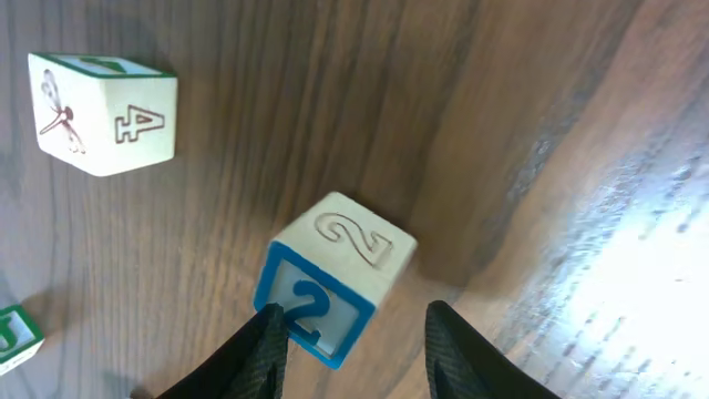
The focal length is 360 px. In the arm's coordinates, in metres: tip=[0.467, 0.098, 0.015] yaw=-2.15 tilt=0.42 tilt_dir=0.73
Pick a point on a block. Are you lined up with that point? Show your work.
Block: pixel (340, 253)
Going straight down, the gripper lands at: (350, 329)
Error right in the picture: about -0.004 m
Error up in the picture: about 0.021 m
Picture right, in the arm's axes = (cos(yaw), sin(yaw)) = (cos(-2.15), sin(-2.15)) = (-0.547, -0.837)
Picture up, in the arm's axes = (-sin(yaw), cos(yaw)) = (0.837, -0.547)
Move = error right * picture right + error up * picture up = -0.004 * (-0.547, -0.837) + 0.021 * (0.837, -0.547) = (0.020, -0.008) m
Target = tip + move = (0.467, 0.098) + (0.020, -0.008) = (0.487, 0.090) m
Distance to move = sqrt(0.020^2 + (-0.008)^2) = 0.022 m
Lined up (within 0.02 m)? 0.022 >= 0.02, so no
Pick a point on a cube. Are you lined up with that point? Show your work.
Cube: pixel (20, 334)
Going straight down, the gripper lands at: (350, 329)
Error right in the picture: about -0.231 m
Error up in the picture: about -0.089 m
Picture right, in the arm's axes = (cos(yaw), sin(yaw)) = (cos(-2.15), sin(-2.15)) = (-0.547, -0.837)
Picture up, in the arm's axes = (-sin(yaw), cos(yaw)) = (0.837, -0.547)
Move = error right * picture right + error up * picture up = -0.231 * (-0.547, -0.837) + (-0.089) * (0.837, -0.547) = (0.052, 0.242) m
Target = tip + move = (0.467, 0.098) + (0.052, 0.242) = (0.519, 0.340) m
Distance to move = sqrt(0.052^2 + 0.242^2) = 0.248 m
Lined up (within 0.02 m)? 0.248 >= 0.02, so no
